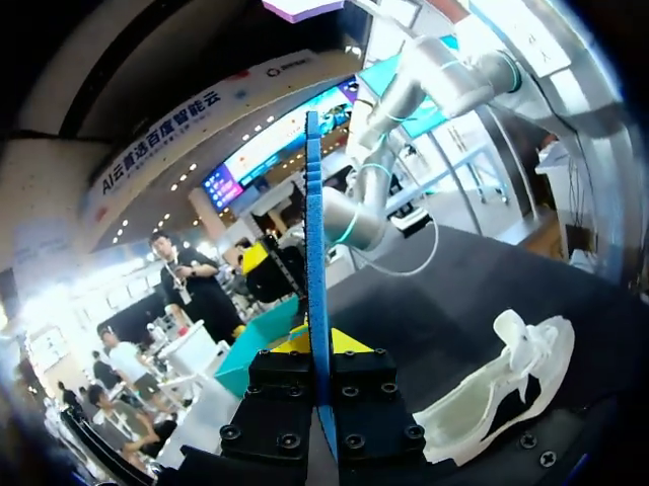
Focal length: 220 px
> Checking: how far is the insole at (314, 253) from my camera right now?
0.084 m
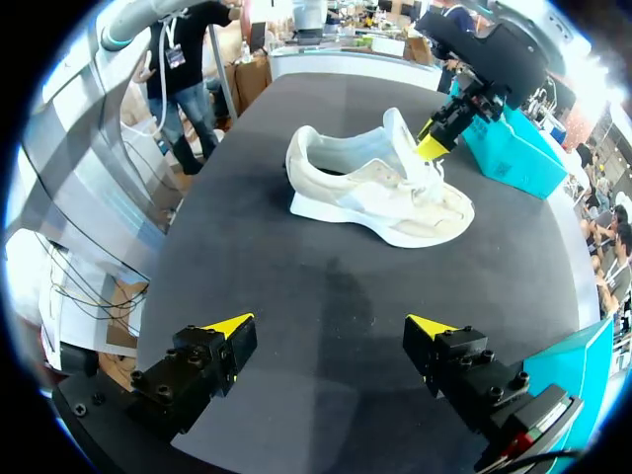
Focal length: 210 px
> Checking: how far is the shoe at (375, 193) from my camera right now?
0.237 m
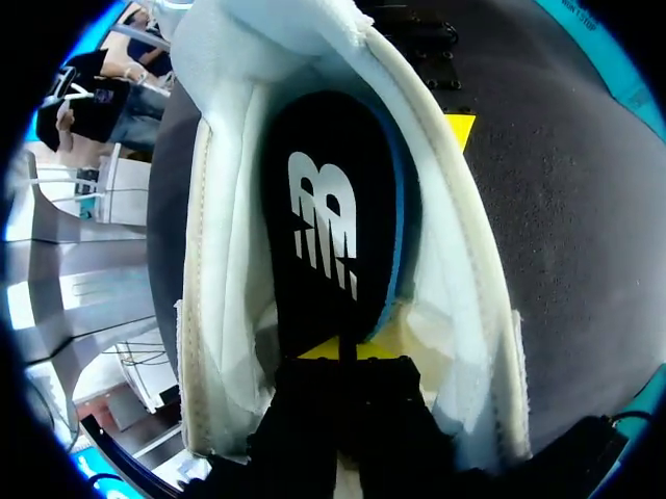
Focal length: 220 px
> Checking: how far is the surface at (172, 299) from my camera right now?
0.206 m
